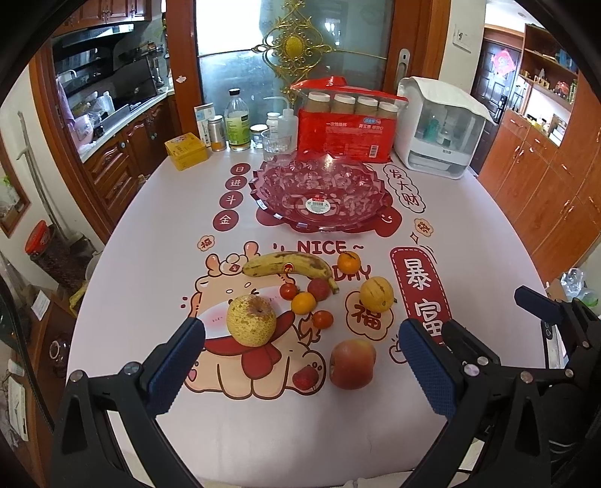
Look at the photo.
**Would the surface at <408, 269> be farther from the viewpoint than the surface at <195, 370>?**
yes

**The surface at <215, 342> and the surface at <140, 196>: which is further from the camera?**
the surface at <140, 196>

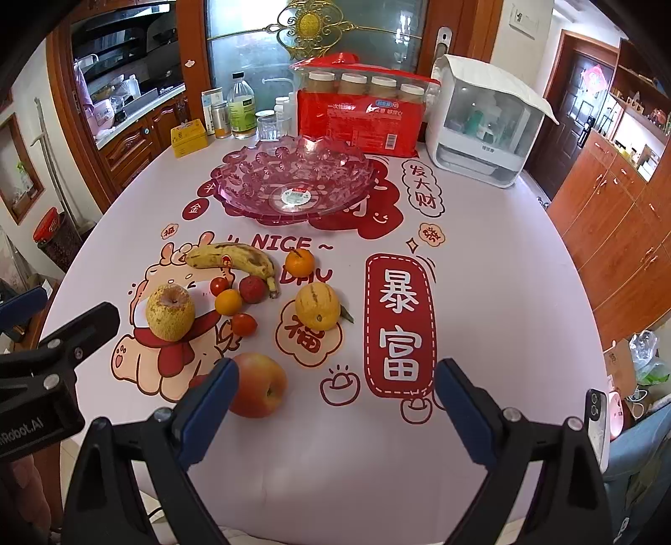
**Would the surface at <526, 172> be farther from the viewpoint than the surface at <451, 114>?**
yes

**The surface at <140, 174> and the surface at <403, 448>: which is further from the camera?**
the surface at <140, 174>

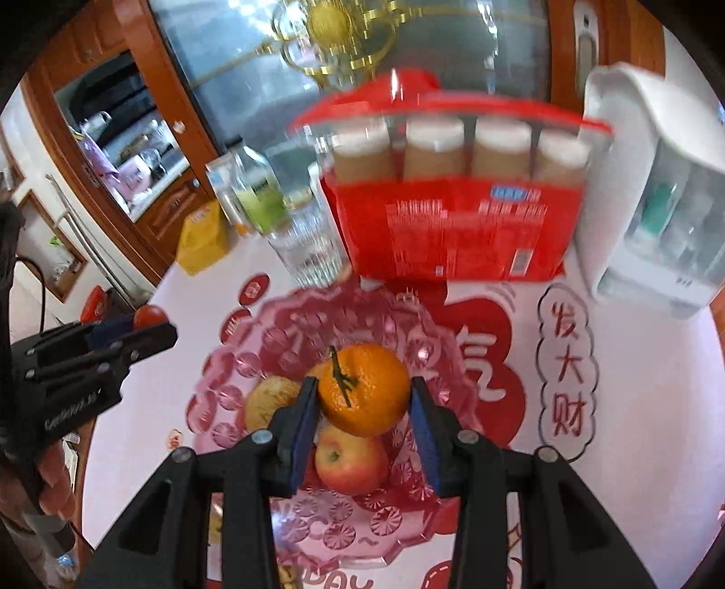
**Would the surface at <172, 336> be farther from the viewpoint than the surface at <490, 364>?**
no

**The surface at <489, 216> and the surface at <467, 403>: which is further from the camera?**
the surface at <489, 216>

